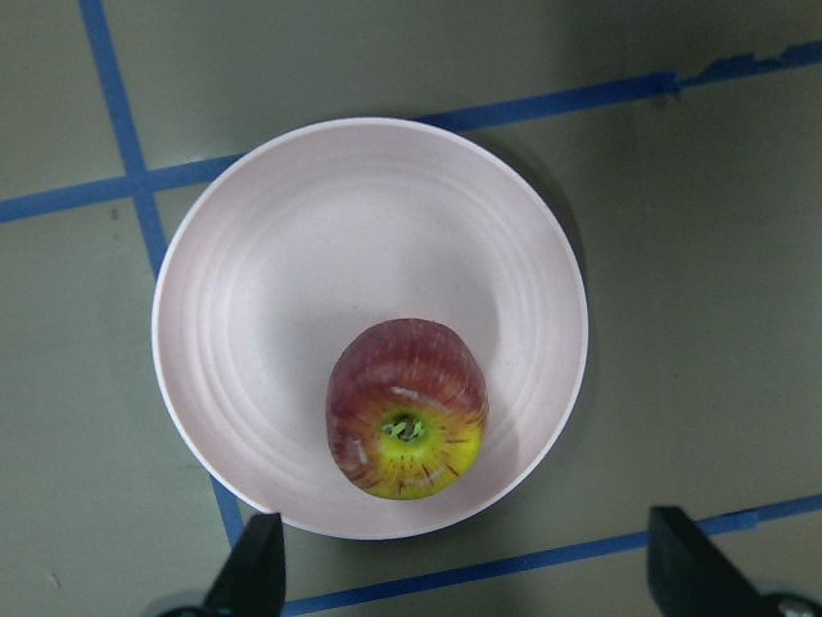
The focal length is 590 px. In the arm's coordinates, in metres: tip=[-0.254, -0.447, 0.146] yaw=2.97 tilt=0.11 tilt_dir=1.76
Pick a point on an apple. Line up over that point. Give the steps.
Apple: pixel (406, 401)
Going straight down, the gripper lands at: (439, 419)
Gap right in the picture ~ -0.013 m
Gap up in the picture ~ 0.007 m
Picture right, in the arm's axes = (cos(yaw), sin(yaw)) = (cos(2.97), sin(2.97)) = (-0.985, 0.171)
Picture up, in the arm's axes = (-sin(yaw), cos(yaw)) = (-0.171, -0.985)
Move = gap right * picture right + gap up * picture up = -0.013 * (-0.985, 0.171) + 0.007 * (-0.171, -0.985) = (0.012, -0.009) m
Target = tip + move = (-0.254, -0.447) + (0.012, -0.009) = (-0.242, -0.456) m
Distance to move = sqrt(0.012**2 + (-0.009)**2) = 0.015 m
Lined up before moving (within 0.02 m)? 0.015 < 0.02, so yes
